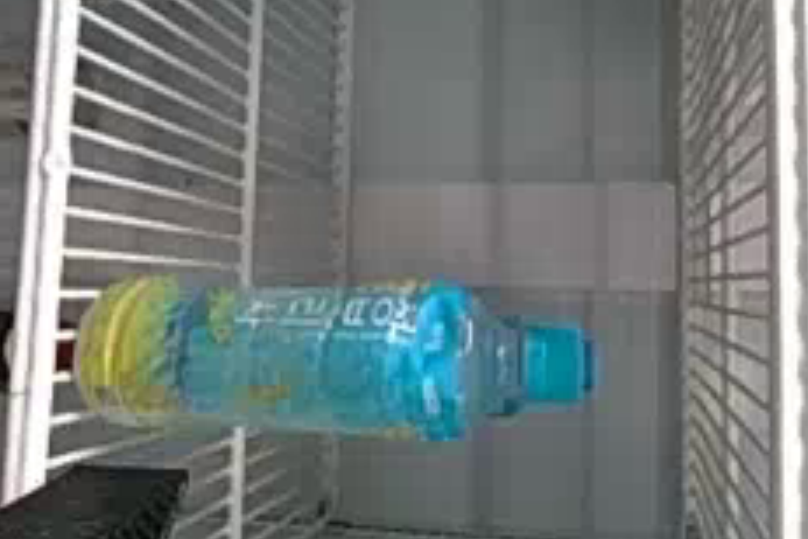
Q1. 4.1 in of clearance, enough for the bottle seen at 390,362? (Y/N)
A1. Y.

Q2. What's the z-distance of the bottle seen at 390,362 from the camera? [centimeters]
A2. 28.2

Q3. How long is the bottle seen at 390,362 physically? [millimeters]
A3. 208

